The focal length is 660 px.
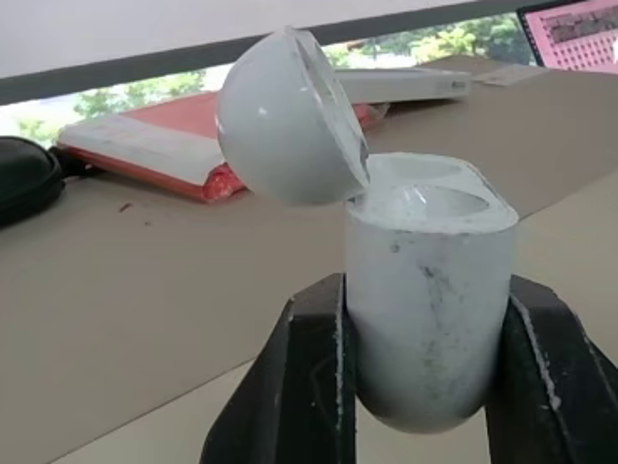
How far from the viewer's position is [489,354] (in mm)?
77

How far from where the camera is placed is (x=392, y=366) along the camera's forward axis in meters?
0.076

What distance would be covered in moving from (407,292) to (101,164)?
1.523ft

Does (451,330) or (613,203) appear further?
(613,203)

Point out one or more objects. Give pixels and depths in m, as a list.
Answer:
- white earbud case (427,337): 0.074 m

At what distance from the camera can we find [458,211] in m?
0.079

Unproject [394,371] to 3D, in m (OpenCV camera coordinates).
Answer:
(0.010, 0.016, 0.076)

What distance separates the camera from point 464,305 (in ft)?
0.238

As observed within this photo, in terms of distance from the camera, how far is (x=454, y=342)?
0.242 feet

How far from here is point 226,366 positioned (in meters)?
0.255

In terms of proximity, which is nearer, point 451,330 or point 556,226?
point 451,330

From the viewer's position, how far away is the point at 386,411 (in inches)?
3.13

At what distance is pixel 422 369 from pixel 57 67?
797 millimetres

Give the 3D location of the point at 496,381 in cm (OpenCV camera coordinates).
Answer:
(2.3, 1.8, 7.9)

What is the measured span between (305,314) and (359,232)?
0.012 meters

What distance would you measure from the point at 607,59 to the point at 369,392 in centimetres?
109.5

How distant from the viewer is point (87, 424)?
23.2cm

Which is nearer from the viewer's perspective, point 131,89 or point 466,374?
point 466,374
